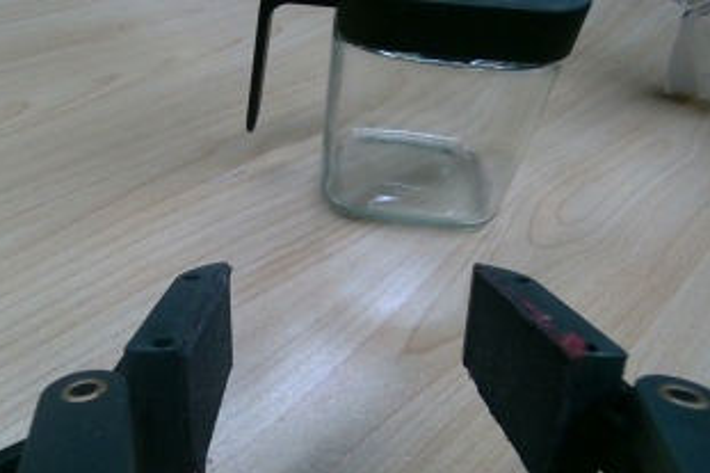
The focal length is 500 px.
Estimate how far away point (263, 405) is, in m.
0.139
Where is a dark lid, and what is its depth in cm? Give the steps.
Position in the image: (517, 30)
Edge pixels: (341, 31), (578, 31)
Size in pixels = 578 - 341 = 237 px
Physical size: about 6.8 cm
Depth = focal length * physical size / size in pixels = 500 * 6.8 / 237 = 14.3 cm
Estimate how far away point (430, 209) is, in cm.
18.7
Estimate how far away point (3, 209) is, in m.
0.191
